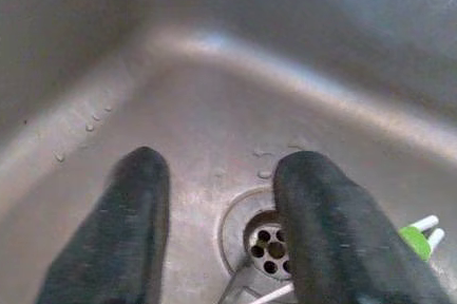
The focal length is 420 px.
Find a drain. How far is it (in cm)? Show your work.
Location: (251, 231)
Endpoints: (238, 196), (267, 291)
Size in pixels = √((267 − 238)² + (291 − 196)²) = 99 px
Real size ≈ 6.7 cm
Distance = focal length × real size ÷ size in pixels = 420 × 6.7 ÷ 99 = 28.4 cm
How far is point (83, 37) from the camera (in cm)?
31.3
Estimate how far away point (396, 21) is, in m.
0.291
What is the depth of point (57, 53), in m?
0.295
